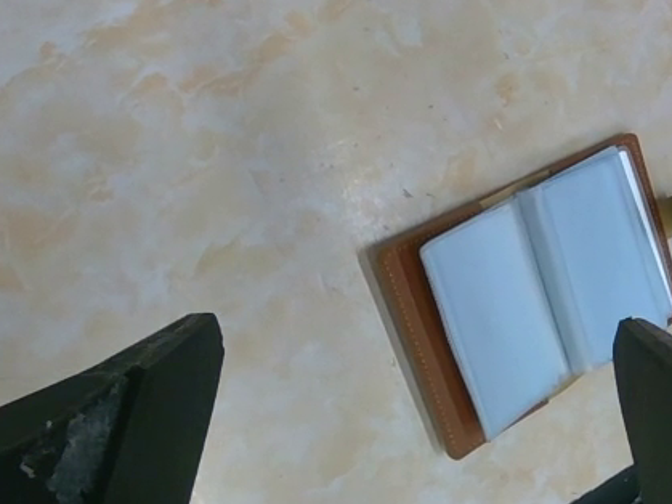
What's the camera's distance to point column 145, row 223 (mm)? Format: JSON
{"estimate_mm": 272}
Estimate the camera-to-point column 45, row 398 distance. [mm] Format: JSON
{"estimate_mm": 101}
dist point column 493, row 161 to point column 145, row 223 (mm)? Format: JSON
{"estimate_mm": 157}
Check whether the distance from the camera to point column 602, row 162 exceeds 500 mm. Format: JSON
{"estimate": false}
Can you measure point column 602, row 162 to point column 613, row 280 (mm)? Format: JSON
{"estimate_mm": 58}
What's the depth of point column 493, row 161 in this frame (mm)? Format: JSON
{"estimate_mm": 320}
